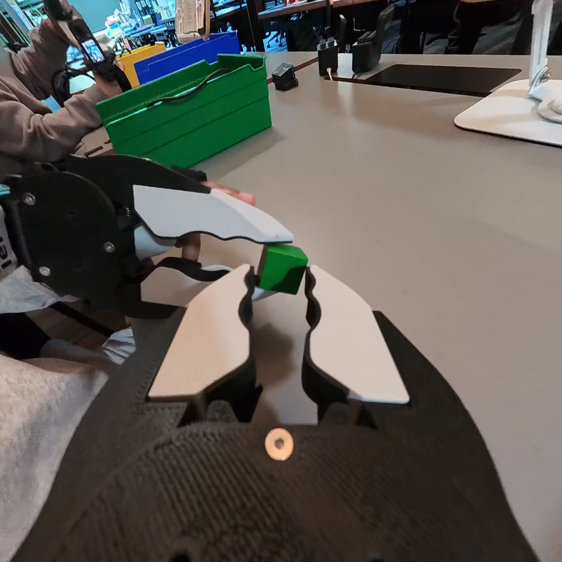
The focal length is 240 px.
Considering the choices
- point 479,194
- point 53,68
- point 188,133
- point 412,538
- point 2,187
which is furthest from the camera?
point 53,68

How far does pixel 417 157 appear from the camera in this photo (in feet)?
1.00

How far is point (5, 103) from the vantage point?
0.63m

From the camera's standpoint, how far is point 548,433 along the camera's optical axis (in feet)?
0.42

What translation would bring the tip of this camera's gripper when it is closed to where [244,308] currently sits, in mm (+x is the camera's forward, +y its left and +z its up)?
(-47, 15, -19)

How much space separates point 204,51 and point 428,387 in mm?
932

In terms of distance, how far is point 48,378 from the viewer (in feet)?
0.71

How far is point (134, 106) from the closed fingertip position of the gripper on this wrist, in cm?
57.6

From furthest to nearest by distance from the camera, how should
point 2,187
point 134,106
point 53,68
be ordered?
point 53,68 → point 134,106 → point 2,187

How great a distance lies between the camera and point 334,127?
40.9 cm

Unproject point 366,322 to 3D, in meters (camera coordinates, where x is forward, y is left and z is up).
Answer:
(0.090, -0.032, -0.016)

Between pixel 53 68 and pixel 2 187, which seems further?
pixel 53 68

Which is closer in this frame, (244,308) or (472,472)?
(472,472)

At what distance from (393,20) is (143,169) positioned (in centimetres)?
223.6

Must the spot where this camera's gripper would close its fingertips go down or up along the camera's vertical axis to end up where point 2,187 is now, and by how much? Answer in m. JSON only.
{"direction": "up", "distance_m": 0.044}

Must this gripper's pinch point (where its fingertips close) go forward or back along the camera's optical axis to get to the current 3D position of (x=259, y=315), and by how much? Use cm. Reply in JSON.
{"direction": "forward", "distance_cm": 6.6}

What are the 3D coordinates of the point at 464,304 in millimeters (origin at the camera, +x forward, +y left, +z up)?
(179, -139, -18)

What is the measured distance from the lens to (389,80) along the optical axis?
1.590 feet

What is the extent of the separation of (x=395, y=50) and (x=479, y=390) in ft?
6.95

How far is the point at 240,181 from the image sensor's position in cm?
36.7

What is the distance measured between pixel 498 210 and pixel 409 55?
57.7 centimetres

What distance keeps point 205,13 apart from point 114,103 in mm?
715

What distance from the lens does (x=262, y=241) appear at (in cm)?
14.1

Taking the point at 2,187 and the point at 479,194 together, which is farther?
the point at 479,194

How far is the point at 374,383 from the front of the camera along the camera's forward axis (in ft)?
0.22

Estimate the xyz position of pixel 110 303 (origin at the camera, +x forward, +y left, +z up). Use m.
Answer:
(0.151, 0.109, -0.015)

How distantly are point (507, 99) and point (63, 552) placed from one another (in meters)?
0.56
